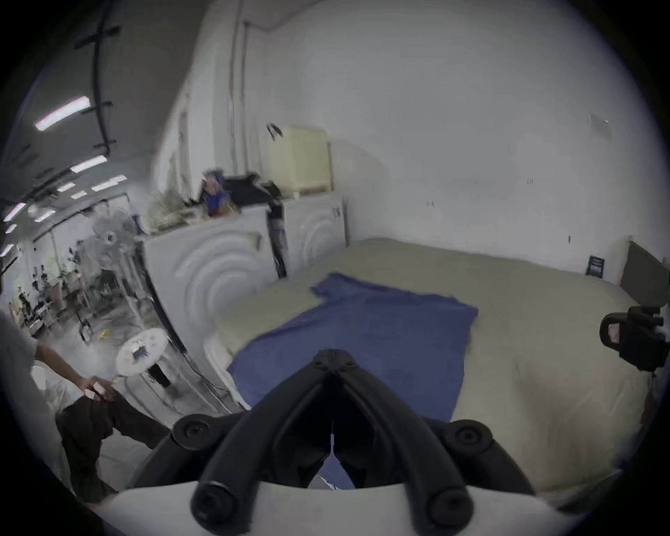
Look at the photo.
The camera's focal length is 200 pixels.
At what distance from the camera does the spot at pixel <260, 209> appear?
0.816 m
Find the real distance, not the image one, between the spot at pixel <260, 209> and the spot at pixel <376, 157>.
0.821 m
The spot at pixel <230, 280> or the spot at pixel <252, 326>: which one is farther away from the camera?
The spot at pixel <230, 280>
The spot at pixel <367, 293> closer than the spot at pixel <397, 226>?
Yep
